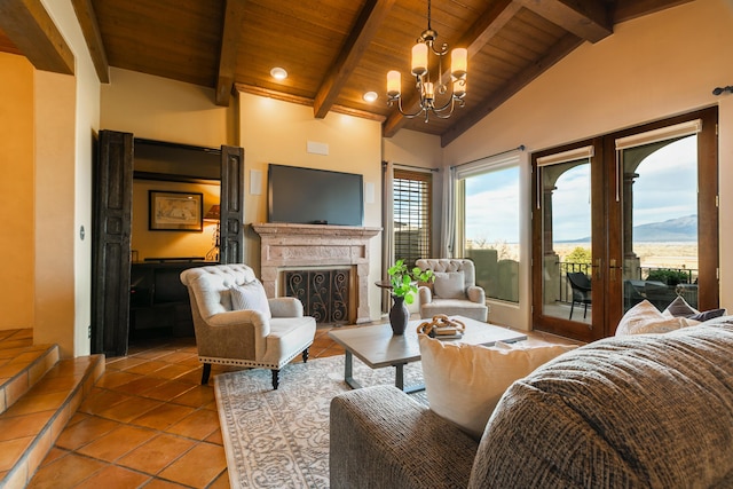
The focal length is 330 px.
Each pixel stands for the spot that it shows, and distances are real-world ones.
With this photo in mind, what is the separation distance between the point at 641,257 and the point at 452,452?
3607mm

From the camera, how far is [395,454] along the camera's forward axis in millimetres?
810

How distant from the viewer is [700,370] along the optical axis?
21.7 inches

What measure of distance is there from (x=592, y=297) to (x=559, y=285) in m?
0.39

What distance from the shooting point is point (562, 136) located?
3900 millimetres

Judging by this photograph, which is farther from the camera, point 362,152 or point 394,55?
point 362,152

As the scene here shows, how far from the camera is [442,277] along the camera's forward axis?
165 inches

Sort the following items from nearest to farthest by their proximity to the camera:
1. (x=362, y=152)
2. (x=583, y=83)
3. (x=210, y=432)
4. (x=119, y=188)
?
(x=210, y=432) → (x=119, y=188) → (x=583, y=83) → (x=362, y=152)

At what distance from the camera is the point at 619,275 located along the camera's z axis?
3.48m

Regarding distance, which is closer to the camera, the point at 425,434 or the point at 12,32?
the point at 425,434

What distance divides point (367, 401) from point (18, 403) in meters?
2.23

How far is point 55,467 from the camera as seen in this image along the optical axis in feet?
5.29

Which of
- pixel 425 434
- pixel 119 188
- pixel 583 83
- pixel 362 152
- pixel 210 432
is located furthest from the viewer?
pixel 362 152

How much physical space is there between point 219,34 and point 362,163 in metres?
2.24

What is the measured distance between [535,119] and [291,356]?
4.00m

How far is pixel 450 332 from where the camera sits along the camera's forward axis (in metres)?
2.35

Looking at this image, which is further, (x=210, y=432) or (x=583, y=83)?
(x=583, y=83)

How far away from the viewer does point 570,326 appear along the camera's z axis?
3914mm

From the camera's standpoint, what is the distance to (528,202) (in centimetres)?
432

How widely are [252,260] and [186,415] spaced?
223 cm

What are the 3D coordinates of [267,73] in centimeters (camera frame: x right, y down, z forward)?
(-118, -203, 396)

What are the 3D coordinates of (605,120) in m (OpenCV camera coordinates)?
(2.52, -1.31, 3.51)

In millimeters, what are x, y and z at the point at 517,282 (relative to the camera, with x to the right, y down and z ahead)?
(2055, 516, 4543)
